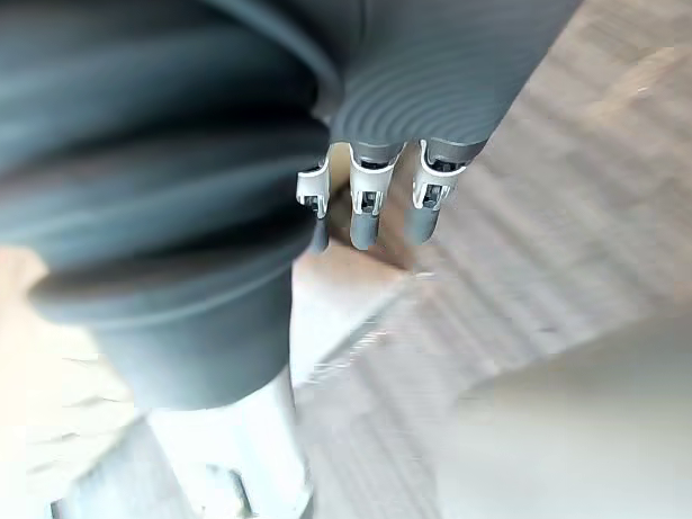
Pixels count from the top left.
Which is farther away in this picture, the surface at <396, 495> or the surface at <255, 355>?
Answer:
The surface at <396, 495>
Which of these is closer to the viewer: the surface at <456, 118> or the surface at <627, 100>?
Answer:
The surface at <456, 118>
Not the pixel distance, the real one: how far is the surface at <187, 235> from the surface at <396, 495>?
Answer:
77.0cm
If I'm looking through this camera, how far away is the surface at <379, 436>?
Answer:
69.0cm
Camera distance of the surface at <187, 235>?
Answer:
4.9cm
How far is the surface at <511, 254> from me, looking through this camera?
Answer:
62.0cm
